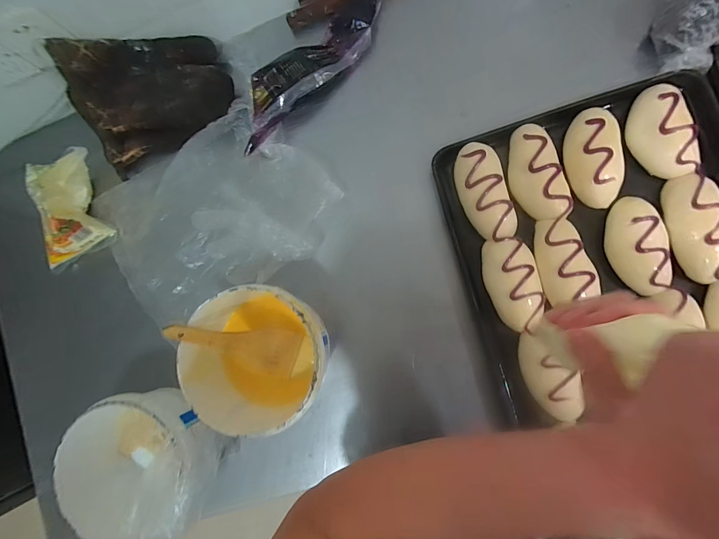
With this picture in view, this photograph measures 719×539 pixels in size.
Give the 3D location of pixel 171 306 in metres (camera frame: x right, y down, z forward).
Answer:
(-0.329, 0.064, 0.596)

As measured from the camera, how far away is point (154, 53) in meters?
0.57

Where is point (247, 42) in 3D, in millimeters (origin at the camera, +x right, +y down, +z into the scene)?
(-209, -422, 635)

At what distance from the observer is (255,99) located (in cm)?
56.2

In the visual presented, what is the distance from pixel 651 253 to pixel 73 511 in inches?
37.89

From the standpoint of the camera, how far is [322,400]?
56.7 centimetres

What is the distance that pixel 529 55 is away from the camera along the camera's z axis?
0.60 m

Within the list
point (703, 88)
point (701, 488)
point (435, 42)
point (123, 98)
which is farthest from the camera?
point (435, 42)

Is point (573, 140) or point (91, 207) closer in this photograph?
point (573, 140)

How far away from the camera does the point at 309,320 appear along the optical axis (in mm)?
469

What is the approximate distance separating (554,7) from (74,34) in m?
0.77

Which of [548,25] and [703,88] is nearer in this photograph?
[703,88]

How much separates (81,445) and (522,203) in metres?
0.78

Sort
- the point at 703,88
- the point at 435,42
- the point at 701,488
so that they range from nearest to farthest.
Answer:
the point at 701,488
the point at 703,88
the point at 435,42

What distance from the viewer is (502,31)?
0.61 meters

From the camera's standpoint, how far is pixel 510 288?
0.49 metres

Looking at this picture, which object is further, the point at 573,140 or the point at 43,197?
the point at 43,197

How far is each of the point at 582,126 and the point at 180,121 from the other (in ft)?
2.11

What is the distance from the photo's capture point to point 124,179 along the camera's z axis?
2.064ft

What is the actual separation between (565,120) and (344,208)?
0.37 m

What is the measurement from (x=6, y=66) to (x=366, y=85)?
569 millimetres

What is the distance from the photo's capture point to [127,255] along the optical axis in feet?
2.01

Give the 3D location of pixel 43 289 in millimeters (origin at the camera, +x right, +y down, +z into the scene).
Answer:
(-744, 47, 803)
